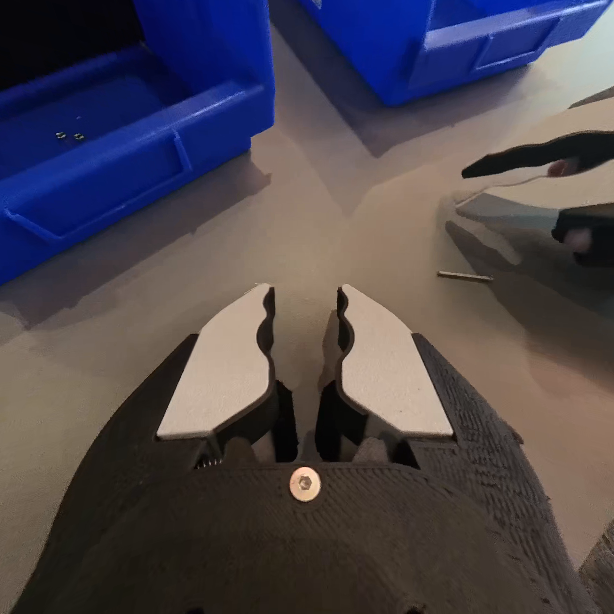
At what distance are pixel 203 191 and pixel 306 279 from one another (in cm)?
9.4

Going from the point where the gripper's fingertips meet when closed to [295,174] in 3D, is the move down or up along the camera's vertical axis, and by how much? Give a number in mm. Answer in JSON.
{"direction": "up", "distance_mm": 86}

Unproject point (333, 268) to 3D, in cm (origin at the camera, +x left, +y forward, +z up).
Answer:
(-1.7, 16.5, 2.5)

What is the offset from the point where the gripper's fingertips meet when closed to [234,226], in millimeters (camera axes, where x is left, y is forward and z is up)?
(47, 25, 43)

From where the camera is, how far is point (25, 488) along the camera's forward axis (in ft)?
0.378

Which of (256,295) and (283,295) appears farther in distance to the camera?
(283,295)

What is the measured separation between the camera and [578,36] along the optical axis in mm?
226

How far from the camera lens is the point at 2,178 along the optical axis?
6.32 inches

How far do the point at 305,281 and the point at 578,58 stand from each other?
1.280 feet

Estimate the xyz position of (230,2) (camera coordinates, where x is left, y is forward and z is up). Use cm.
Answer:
(3.8, 12.8, 15.1)

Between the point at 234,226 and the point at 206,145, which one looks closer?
the point at 206,145

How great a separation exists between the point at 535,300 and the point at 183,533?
219mm

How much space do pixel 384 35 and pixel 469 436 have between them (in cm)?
25.5

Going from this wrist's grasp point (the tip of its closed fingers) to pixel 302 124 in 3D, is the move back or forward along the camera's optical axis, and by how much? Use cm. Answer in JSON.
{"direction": "forward", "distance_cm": 6.0}

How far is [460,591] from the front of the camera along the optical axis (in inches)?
1.48

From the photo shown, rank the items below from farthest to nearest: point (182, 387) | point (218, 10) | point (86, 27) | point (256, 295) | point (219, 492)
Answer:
point (86, 27)
point (218, 10)
point (256, 295)
point (182, 387)
point (219, 492)

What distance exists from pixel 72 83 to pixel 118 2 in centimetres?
6.4

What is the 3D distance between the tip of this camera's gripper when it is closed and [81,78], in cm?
23.7

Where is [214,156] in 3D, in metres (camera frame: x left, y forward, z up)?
(0.055, 0.153, 0.090)

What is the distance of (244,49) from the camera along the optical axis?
13.8 centimetres

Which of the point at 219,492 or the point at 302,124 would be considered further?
the point at 302,124

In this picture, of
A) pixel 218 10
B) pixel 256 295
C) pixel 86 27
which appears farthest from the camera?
pixel 86 27

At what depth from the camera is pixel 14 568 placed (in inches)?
4.19

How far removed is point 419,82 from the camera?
0.187 meters

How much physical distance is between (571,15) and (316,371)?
335 millimetres

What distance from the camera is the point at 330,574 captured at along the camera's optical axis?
3.9 centimetres

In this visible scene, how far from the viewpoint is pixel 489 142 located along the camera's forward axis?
216 millimetres
